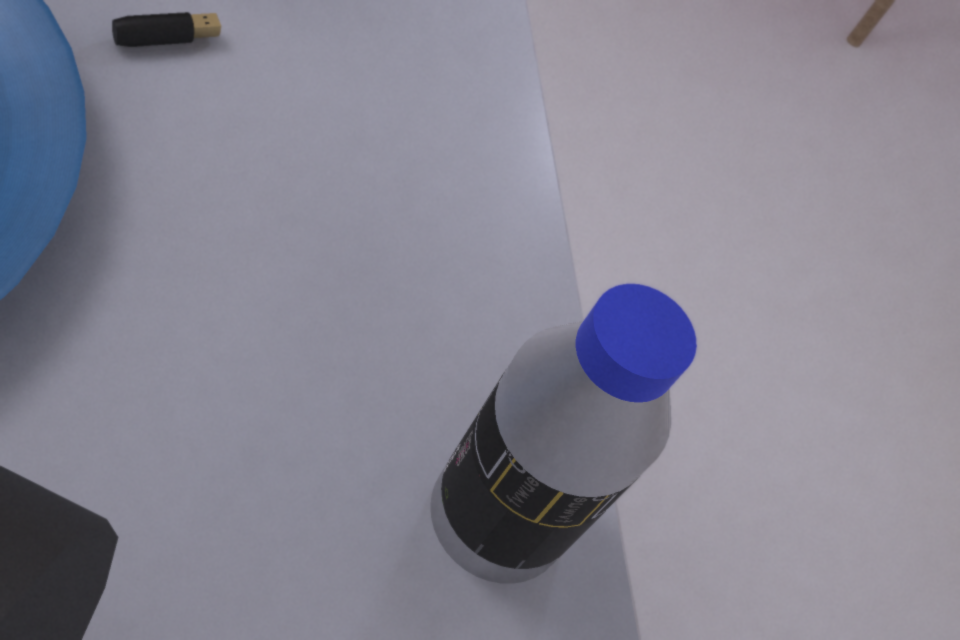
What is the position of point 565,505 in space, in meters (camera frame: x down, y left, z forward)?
(0.055, -0.025, 0.320)

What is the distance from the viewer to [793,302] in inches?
61.46

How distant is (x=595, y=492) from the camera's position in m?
0.31

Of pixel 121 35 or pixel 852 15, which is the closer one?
pixel 121 35

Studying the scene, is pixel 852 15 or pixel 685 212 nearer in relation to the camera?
pixel 685 212

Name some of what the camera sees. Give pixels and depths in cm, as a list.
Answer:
- plug (164, 28): 45.2 cm

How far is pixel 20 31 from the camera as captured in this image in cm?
41.7

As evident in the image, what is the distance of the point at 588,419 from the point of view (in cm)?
29.6

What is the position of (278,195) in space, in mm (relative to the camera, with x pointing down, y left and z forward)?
(-50, 82, 437)

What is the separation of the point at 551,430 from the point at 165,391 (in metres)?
0.15

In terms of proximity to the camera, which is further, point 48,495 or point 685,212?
point 685,212

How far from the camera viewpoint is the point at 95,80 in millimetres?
441

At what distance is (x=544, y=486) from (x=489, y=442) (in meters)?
0.02

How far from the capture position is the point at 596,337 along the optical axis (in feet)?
0.93

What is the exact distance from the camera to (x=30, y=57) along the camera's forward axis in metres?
0.41

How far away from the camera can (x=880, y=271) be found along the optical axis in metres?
1.65

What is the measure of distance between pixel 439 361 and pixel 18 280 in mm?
153

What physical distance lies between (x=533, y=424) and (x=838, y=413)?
1265 millimetres
